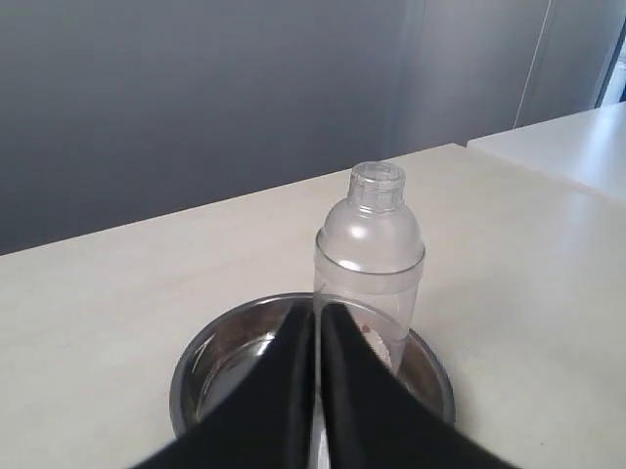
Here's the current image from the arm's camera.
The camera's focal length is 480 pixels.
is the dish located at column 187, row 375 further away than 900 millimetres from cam No.
